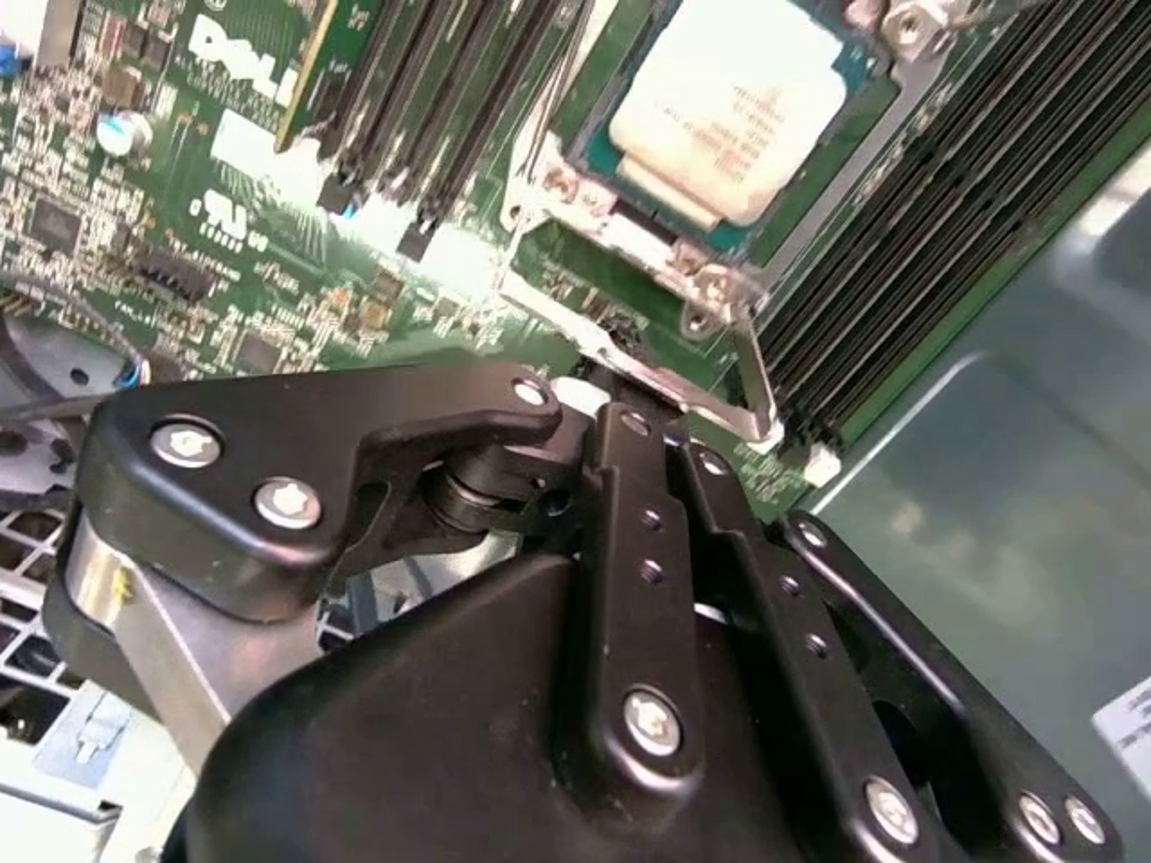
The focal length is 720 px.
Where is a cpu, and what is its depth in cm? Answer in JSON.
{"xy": [747, 90], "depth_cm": 15.9}
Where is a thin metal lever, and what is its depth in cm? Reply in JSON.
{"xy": [758, 369], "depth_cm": 19.2}
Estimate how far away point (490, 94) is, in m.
0.165
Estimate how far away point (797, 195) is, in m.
0.176
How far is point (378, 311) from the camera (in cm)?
19.5
